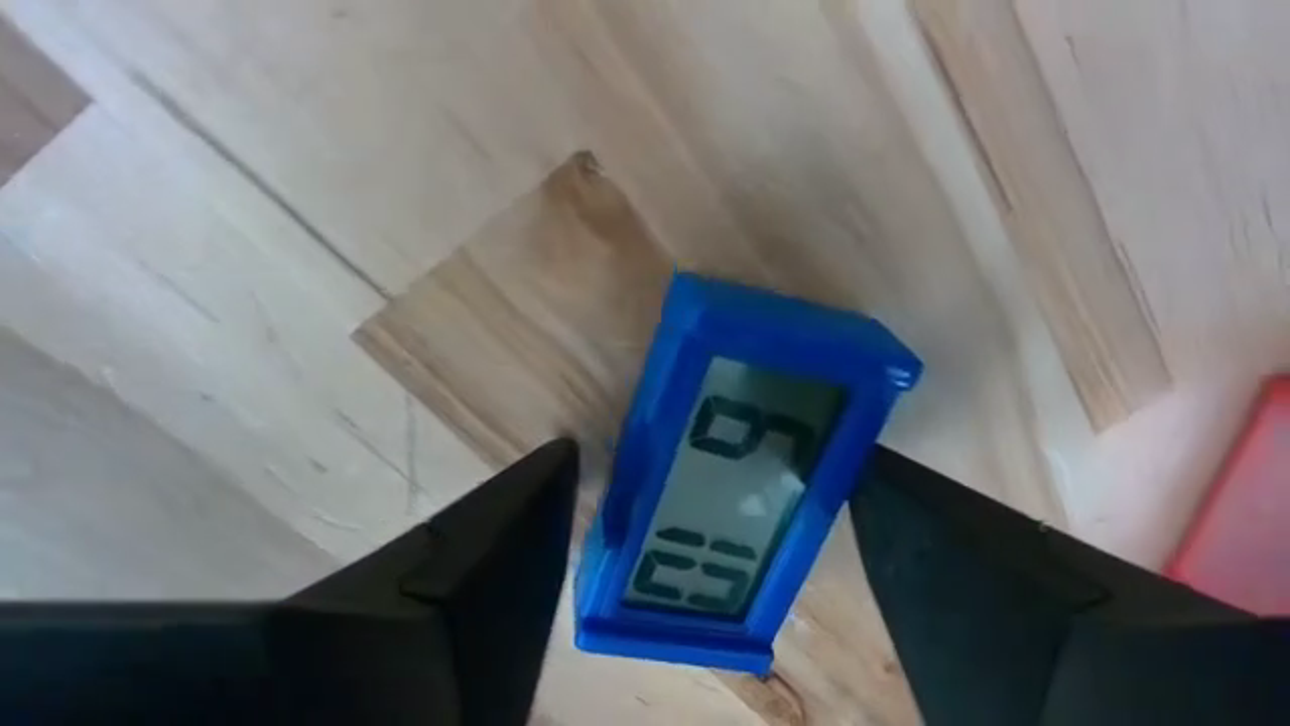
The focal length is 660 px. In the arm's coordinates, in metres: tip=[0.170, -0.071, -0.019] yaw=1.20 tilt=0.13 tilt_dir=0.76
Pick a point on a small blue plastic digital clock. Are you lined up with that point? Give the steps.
Small blue plastic digital clock: at (736, 485)
Going straight down, the gripper lands at: (709, 483)
Offset right in the picture ≈ -0.001 m
Offset up in the picture ≈ 0.013 m
Picture right, in the arm's axes = (cos(yaw), sin(yaw)) = (cos(1.20), sin(1.20)) = (0.362, 0.932)
Picture up, in the arm's axes = (-sin(yaw), cos(yaw)) = (-0.932, 0.362)
Move = offset right × picture right + offset up × picture up = -0.001 × (0.362, 0.932) + 0.013 × (-0.932, 0.362) = (-0.012, 0.004) m
Target = tip + move = (0.170, -0.071) + (-0.012, 0.004) = (0.158, -0.067) m
Length of the move = √((-0.012)² + 0.004²) = 0.013 m
Lined up (within 0.02 m)? 0.013 < 0.02, so yes
